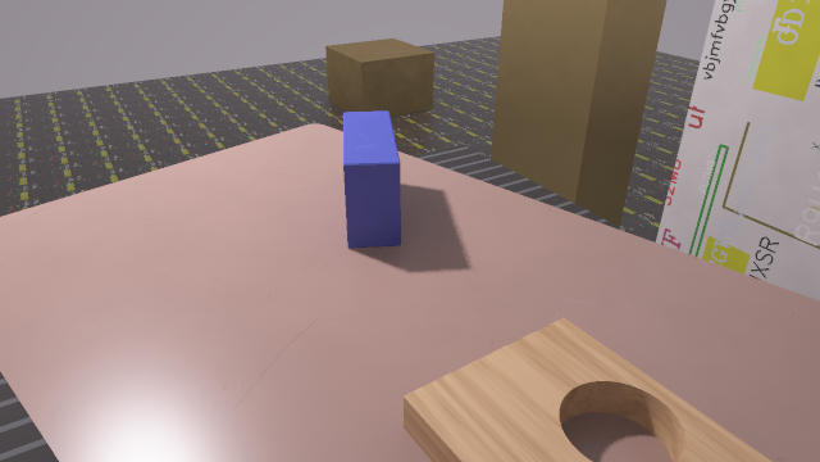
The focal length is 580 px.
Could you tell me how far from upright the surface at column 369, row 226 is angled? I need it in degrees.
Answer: Approx. 0 deg
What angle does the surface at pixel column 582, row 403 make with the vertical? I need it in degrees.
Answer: Approx. 0 deg
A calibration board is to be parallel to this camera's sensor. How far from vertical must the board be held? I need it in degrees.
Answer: Approx. 29 deg
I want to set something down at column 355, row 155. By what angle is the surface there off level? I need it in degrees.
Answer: Approx. 0 deg
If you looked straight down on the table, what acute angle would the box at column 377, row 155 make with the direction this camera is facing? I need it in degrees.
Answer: Approx. 6 deg
